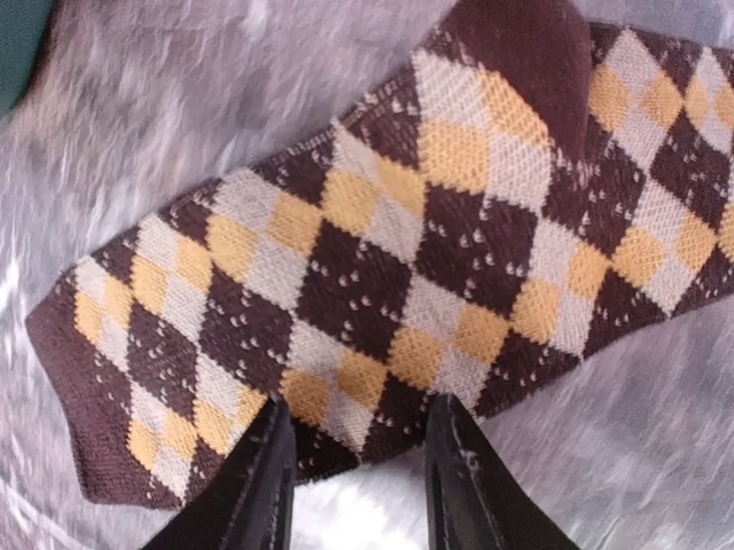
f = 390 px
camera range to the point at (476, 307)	3 inches
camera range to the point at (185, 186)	3 inches
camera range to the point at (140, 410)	4 inches
